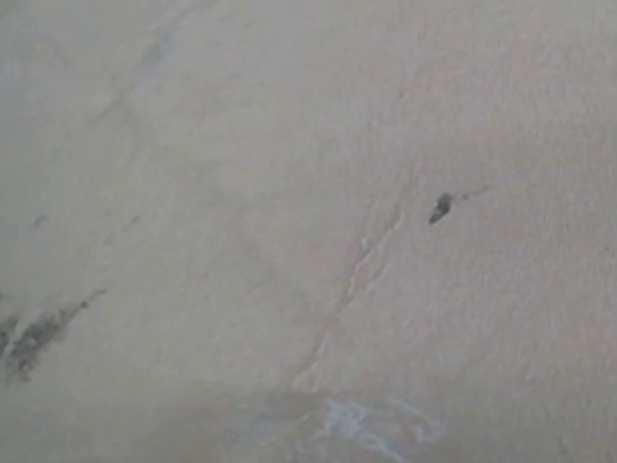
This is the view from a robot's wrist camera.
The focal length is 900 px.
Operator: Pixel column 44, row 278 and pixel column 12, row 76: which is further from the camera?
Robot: Pixel column 12, row 76.
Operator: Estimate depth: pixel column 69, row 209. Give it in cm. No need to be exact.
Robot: Roughly 21 cm.
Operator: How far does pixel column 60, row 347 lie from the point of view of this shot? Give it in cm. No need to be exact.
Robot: Roughly 18 cm.
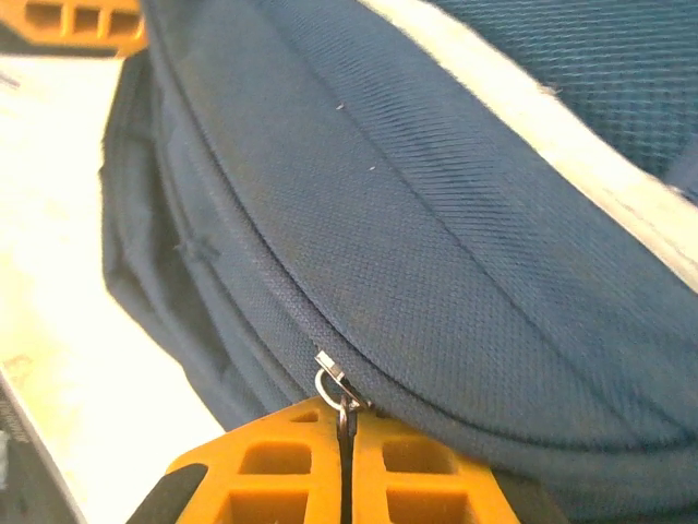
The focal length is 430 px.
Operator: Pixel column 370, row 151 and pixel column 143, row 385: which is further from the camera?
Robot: Pixel column 143, row 385.
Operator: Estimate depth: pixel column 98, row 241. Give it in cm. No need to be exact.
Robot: Roughly 29 cm.
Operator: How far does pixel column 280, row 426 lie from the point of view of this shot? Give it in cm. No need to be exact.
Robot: Roughly 8 cm.
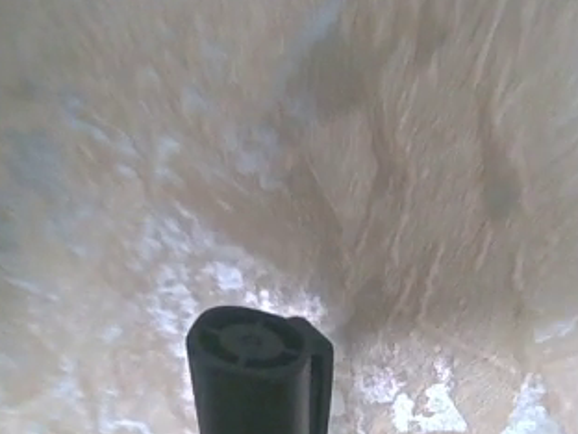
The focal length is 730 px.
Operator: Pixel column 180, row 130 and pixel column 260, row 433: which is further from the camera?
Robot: Pixel column 180, row 130.
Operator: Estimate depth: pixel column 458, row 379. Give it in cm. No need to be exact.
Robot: Roughly 11 cm.
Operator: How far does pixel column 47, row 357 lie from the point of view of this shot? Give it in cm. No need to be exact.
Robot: Roughly 13 cm.
